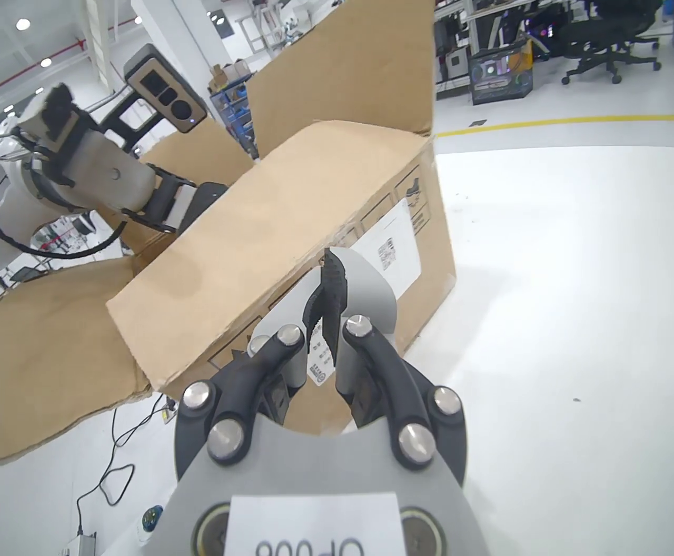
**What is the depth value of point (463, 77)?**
2640 millimetres.

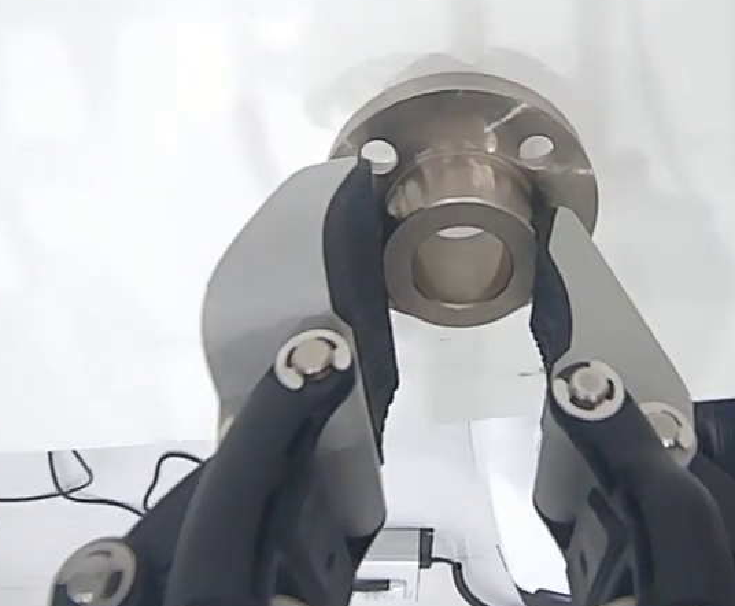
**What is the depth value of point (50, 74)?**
149 millimetres.

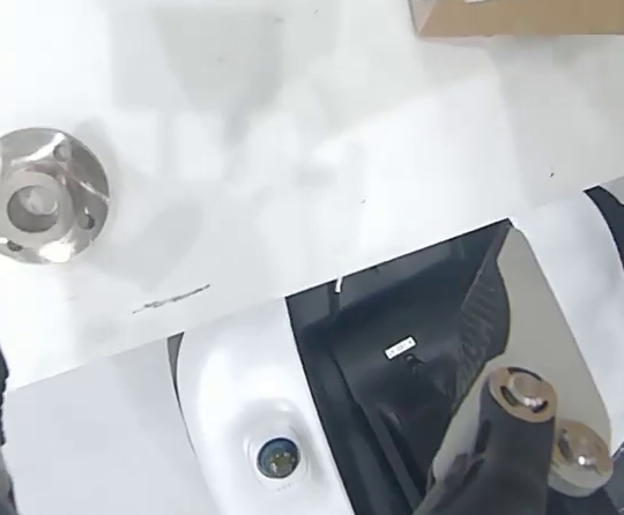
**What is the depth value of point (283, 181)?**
248 millimetres.

